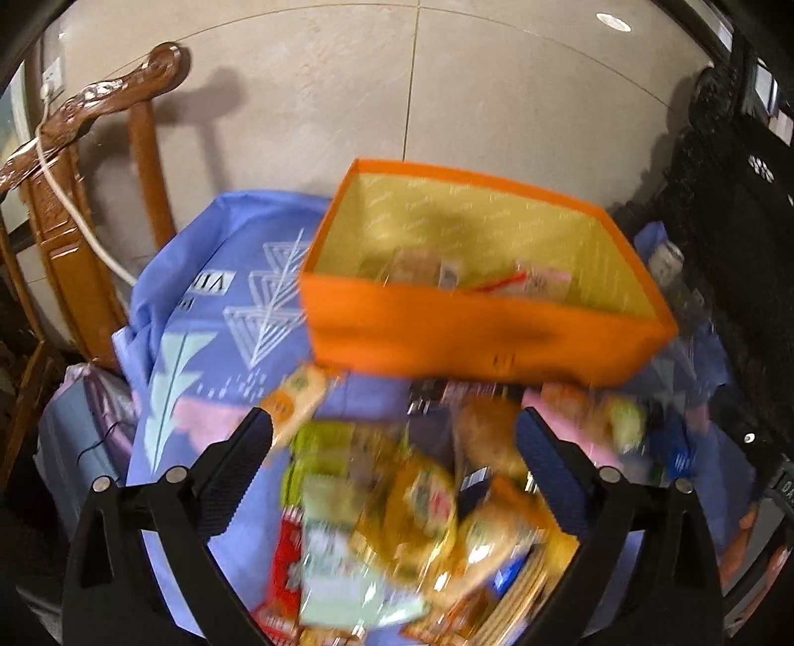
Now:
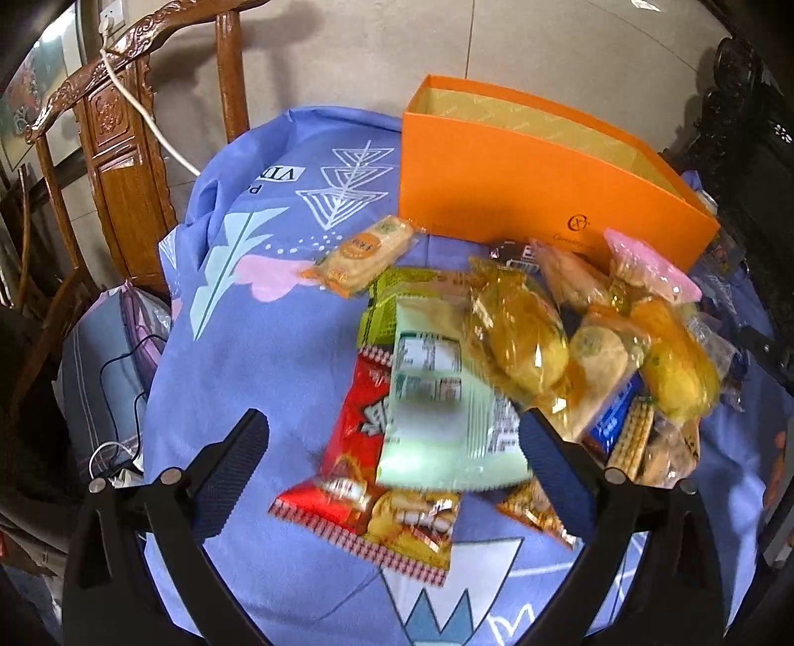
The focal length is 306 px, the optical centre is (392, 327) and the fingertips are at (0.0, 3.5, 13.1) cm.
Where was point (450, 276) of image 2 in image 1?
[362, 436]
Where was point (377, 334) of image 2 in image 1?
[296, 498]
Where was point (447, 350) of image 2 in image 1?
[345, 535]
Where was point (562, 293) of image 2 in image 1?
[468, 459]
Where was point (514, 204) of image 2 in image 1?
[432, 352]
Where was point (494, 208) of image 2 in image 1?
[410, 355]
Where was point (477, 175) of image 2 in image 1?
[386, 334]
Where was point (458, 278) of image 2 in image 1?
[369, 442]
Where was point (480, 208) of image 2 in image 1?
[394, 357]
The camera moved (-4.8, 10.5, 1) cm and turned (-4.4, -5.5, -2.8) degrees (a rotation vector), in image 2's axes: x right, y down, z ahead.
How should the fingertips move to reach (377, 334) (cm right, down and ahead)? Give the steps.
Same point in image 1: (296, 498)
Lens distortion: too large to triangulate
Estimated depth ≈ 20.0 cm
Right of the camera = (x - centre x) × depth / focal length = (377 - 392) × 20.0 / 306 = -1.0 cm
Down from the camera = (y - centre y) × depth / focal length = (334 - 327) × 20.0 / 306 = 0.5 cm
Offset = (right, down, depth) - fingertips = (-1.0, 0.5, 20.0) - (0.0, 3.5, 13.1) = (-1.0, -3.0, 6.9) cm
Between the fingers? no
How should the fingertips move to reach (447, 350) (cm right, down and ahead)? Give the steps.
Same point in image 1: (345, 535)
Lens distortion: too large to triangulate
Estimated depth ≈ 15.5 cm
Right of the camera = (x - centre x) × depth / focal length = (447 - 392) × 15.5 / 306 = 2.8 cm
Down from the camera = (y - centre y) × depth / focal length = (350 - 327) × 15.5 / 306 = 1.2 cm
Offset = (right, down, depth) - fingertips = (2.8, 1.2, 15.5) - (0.0, 3.5, 13.1) = (2.8, -2.3, 2.4) cm
Between the fingers? no
